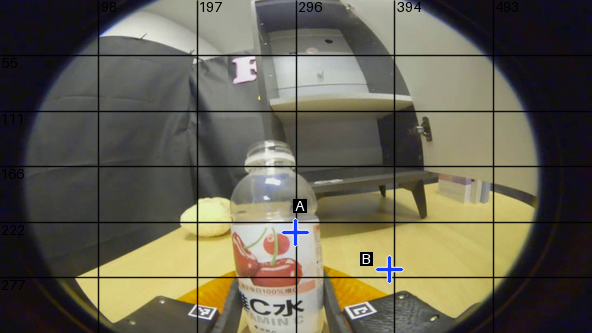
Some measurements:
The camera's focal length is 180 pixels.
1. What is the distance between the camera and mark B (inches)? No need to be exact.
~8 in
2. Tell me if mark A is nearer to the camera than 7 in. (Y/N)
Y
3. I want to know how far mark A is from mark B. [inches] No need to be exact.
~9 in
